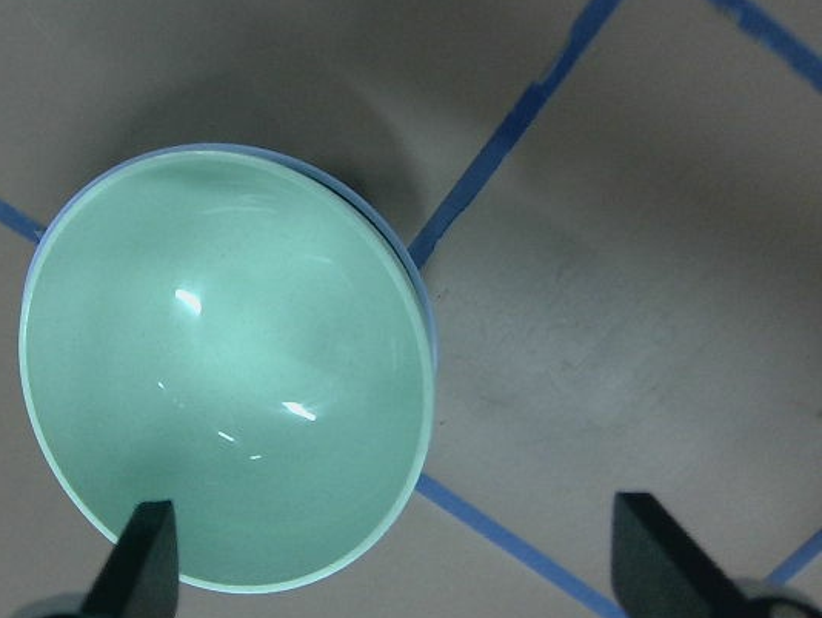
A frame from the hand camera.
To bring the fingertips to the green bowl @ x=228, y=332, the gripper must move 60 mm to the left, 7 mm up and 157 mm forward.
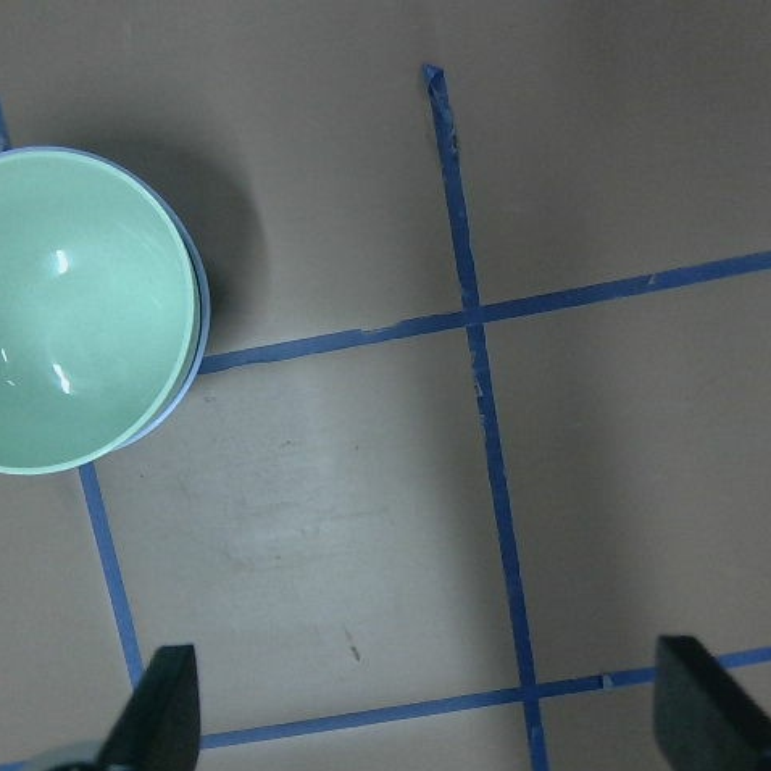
To bring the fingertips to the green bowl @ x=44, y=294, the gripper must move 191 mm to the left, 81 mm up and 265 mm forward.
